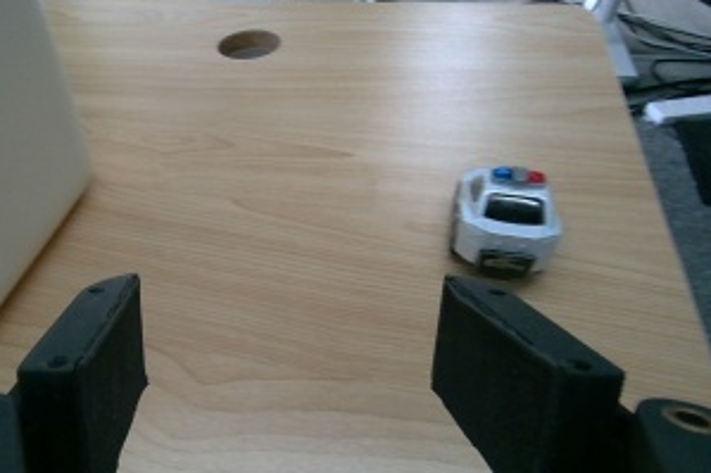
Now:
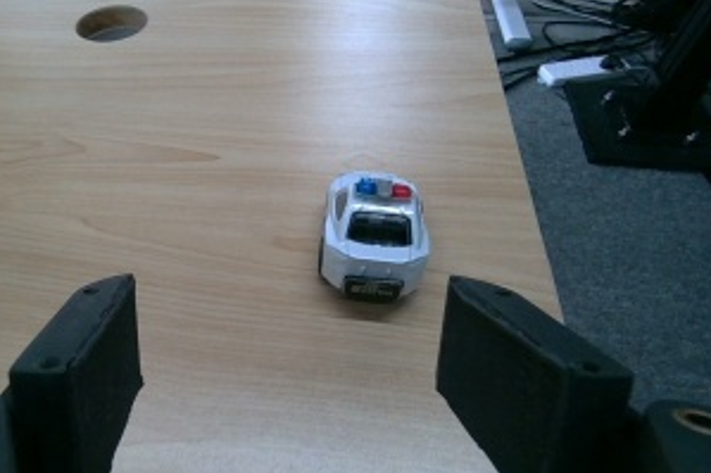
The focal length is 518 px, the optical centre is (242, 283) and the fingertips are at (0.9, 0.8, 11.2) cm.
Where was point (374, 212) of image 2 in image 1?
[509, 195]
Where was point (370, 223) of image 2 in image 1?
[505, 205]
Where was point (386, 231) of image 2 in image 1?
[520, 212]
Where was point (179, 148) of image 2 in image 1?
[315, 146]
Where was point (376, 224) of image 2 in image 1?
[511, 206]
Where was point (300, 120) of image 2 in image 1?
[425, 126]
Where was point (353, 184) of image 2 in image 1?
[487, 171]
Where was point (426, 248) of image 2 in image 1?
[559, 228]
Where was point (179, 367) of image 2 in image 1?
[325, 321]
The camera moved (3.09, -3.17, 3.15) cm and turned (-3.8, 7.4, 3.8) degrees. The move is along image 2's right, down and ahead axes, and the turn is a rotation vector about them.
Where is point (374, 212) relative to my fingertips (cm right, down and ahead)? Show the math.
Match in image 1: (509, 195)
Lens distortion: small
Corrected for the turn = (509, 195) rotated by (3.8, -7.4, -3.8) degrees = (425, 150)
Parallax in y = 150 - 212 = -62 px
Pixels from centre = 150 - 283 = -133 px
Depth = (focal length * move down - pixels from centre * move ahead) / parallax = (518 * (-3.17) - (-133) * 3.15) / (-62) = (-1642.06 - (-418.95)) / (-62) = -1223.11 / (-62) = 19.7 cm
Right of the camera = (x - centre x) * depth / focal length = (374 - 242) * 19.7 / 518 = 5.0 cm
Down from the camera = (y - centre y) * depth / focal length = (212 - 283) * 19.7 / 518 = -2.7 cm
From the fingertips = (right, down, depth) - fingertips = (5.0, -2.7, 19.7) - (0.9, 0.8, 11.2) = (4.1, -3.5, 8.5) cm
Is that point where the fingertips would close? no
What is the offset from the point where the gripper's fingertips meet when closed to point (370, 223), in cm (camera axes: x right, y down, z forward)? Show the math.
Match in image 1: (505, 205)
Lens distortion: small
Corrected for the turn = (505, 205) rotated by (3.8, -7.4, -3.8) degrees = (422, 160)
Parallax in y = 160 - 223 = -63 px
Pixels from centre = 160 - 283 = -123 px
Depth = (focal length * move down - pixels from centre * move ahead) / parallax = (518 * (-3.17) - (-123) * 3.15) / (-63) = (-1642.06 - (-387.45)) / (-63) = -1254.61 / (-63) = 19.9 cm
Right of the camera = (x - centre x) * depth / focal length = (370 - 242) * 19.9 / 518 = 4.9 cm
Down from the camera = (y - centre y) * depth / focal length = (223 - 283) * 19.9 / 518 = -2.3 cm
From the fingertips = (right, down, depth) - fingertips = (4.9, -2.3, 19.9) - (0.9, 0.8, 11.2) = (4.0, -3.1, 8.7) cm
Is that point where the fingertips would close? no
